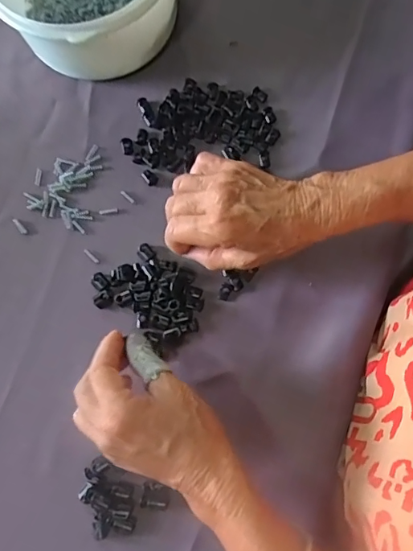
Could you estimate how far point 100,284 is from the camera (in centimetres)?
40.1

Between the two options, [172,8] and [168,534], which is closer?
[168,534]

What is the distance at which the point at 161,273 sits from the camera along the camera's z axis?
397 millimetres

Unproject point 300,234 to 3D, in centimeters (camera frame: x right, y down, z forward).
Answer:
(6.9, -2.9, 33.7)

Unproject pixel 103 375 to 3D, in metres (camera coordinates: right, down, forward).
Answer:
(-0.067, 0.066, 0.306)

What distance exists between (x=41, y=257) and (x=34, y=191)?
61 mm

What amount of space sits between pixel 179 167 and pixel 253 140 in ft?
0.230

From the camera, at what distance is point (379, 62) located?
430mm

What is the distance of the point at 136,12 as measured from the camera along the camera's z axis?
0.387 metres

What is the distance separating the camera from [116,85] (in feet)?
1.463

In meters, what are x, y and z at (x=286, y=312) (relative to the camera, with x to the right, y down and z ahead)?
(0.067, 0.031, 0.384)

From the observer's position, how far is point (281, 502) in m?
0.333

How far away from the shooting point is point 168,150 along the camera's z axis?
1.399ft

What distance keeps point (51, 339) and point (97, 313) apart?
44mm

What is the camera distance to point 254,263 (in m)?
0.356

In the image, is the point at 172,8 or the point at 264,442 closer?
the point at 264,442

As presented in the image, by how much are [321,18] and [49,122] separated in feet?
0.885

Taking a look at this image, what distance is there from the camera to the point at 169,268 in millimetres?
398

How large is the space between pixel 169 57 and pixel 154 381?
0.988 feet

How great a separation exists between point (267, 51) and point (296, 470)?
0.371 metres
